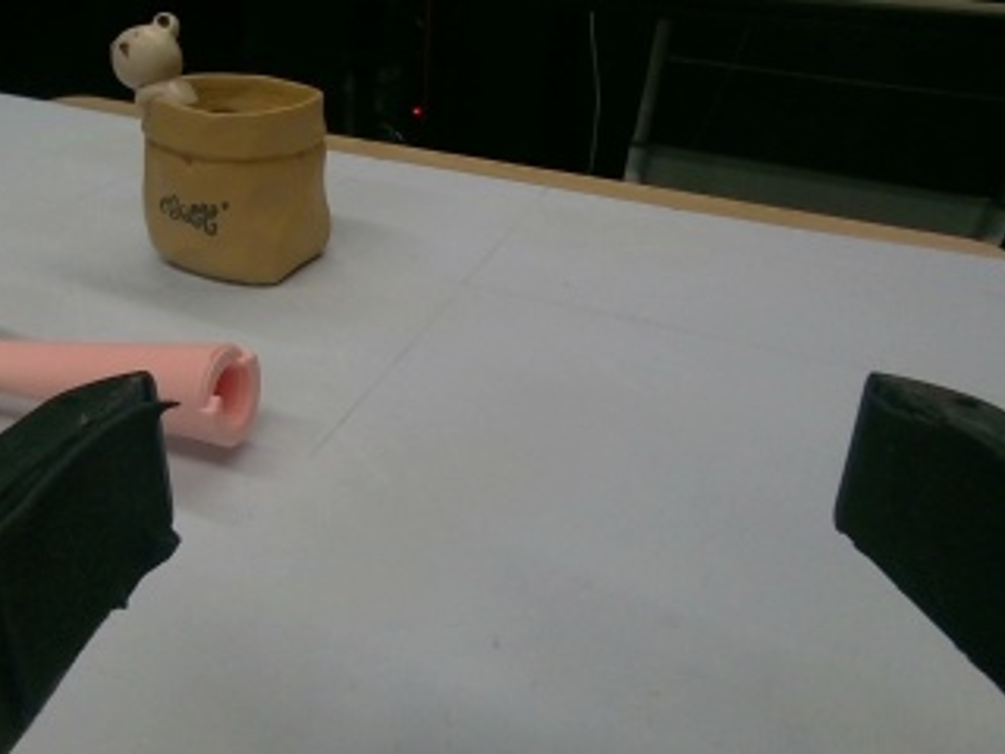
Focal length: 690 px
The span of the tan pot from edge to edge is 8 cm.
